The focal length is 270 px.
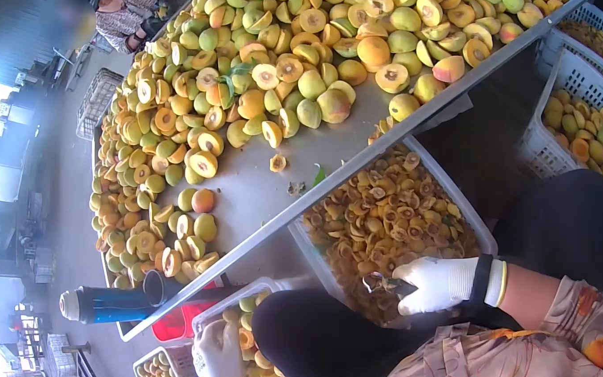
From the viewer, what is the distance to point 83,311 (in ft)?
1.473

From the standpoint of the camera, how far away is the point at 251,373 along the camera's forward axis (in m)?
0.711

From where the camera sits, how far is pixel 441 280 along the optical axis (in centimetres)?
29.8

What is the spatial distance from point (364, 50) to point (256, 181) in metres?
0.344

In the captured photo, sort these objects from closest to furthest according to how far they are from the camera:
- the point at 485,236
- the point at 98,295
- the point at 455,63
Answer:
the point at 455,63, the point at 485,236, the point at 98,295

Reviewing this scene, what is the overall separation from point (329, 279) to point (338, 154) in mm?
286

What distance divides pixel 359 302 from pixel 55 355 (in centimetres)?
355.9

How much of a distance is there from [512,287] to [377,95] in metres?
0.403

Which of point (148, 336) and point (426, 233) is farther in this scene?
point (148, 336)

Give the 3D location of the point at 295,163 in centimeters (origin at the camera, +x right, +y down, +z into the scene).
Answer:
(-1.2, -5.0, 54.8)

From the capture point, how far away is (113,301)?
1.692 ft

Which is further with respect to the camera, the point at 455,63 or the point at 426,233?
the point at 426,233

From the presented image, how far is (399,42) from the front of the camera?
0.439m

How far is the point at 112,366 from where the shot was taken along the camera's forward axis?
1439 mm

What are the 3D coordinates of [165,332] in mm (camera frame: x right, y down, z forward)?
(-509, 526, 827)

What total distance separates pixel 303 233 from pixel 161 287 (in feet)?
1.255

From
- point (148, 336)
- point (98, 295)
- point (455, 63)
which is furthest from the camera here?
point (148, 336)

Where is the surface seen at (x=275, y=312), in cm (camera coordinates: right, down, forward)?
(-4.3, 21.1, 43.2)

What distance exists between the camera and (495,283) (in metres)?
0.251

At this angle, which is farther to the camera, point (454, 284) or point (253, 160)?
point (253, 160)

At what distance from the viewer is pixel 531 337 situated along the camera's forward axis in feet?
0.570

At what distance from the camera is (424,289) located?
317 mm

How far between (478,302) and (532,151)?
52.2 centimetres
